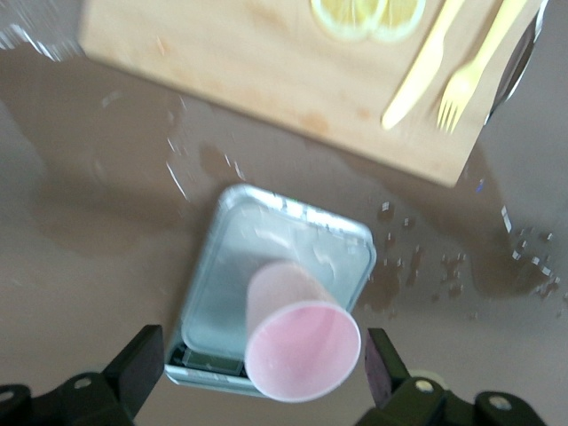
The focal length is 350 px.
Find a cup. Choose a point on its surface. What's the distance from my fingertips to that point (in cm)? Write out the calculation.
Where the fingertips would meet: pixel (265, 346), depth ≈ 16.4 cm
Cup: pixel (288, 370), depth ≈ 24.6 cm
Ahead = object depth - fingertip depth = 24.6 - 16.4 = 8.2 cm
Right of the fingertips ≈ 1.2 cm
Down from the fingertips ≈ 4.8 cm
Distance = √(ahead² + right² + down²) = √(8.2² + 1.2² + 4.8²) = 9.6 cm
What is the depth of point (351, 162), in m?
0.314
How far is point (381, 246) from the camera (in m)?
0.349
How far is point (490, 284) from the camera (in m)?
0.394
